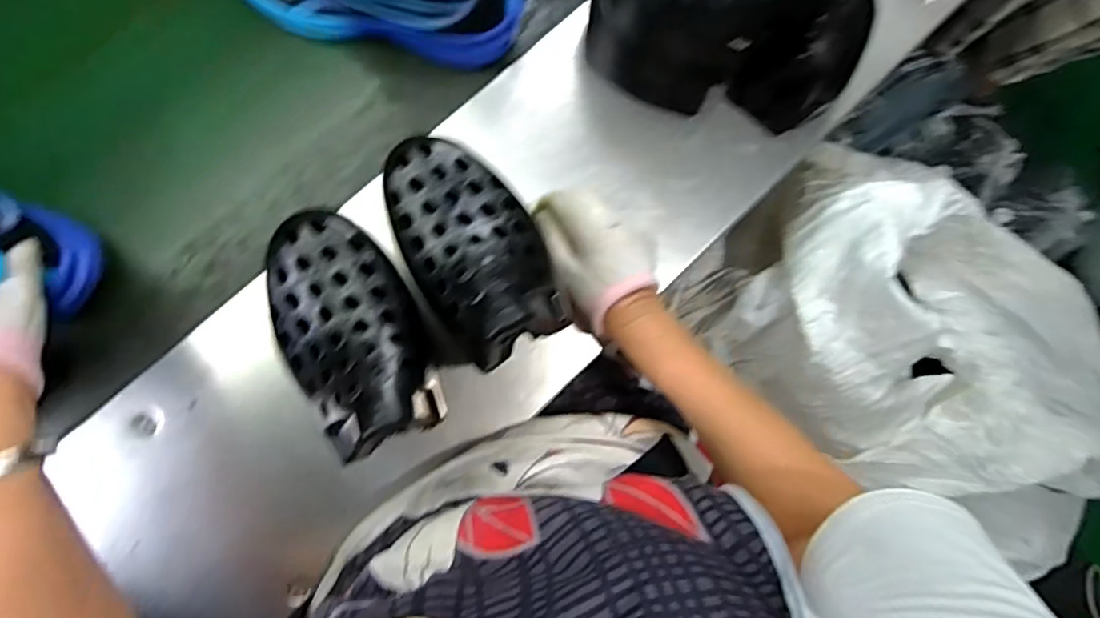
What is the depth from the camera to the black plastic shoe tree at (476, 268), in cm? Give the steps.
Opposite edges: (416, 135), (534, 337)
Physical size parallel to the image plane ~ 13.6 cm
Size in pixels = sqrt((534 - 416)**2 + (337 - 135)**2) = 234 px
Focal length ~ 590 px
Distance from the camera = focal length * physical size / size in pixels = 590 * 13.6 / 234 = 34.3 cm
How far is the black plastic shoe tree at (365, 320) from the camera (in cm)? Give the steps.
Opposite edges: (294, 213), (403, 432)
Physical size parallel to the image plane ~ 13.9 cm
Size in pixels = sqrt((403 - 294)**2 + (432 - 213)**2) = 245 px
Distance from the camera = focal length * physical size / size in pixels = 590 * 13.9 / 245 = 33.5 cm
